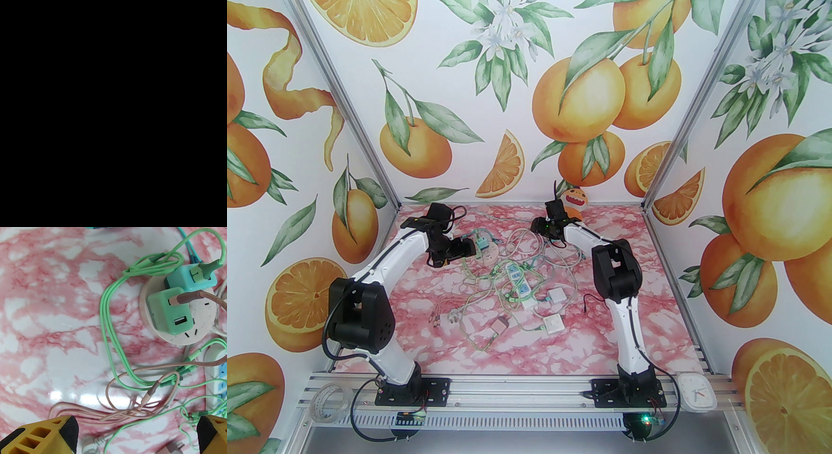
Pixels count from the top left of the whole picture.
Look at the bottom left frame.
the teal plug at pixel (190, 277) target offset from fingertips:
5.8 centimetres to the right, 8.1 centimetres up, 7.9 centimetres forward.
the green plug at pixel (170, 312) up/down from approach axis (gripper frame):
5.0 centimetres up.
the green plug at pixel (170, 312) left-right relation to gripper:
Right.
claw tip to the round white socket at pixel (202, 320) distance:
15.2 centimetres.
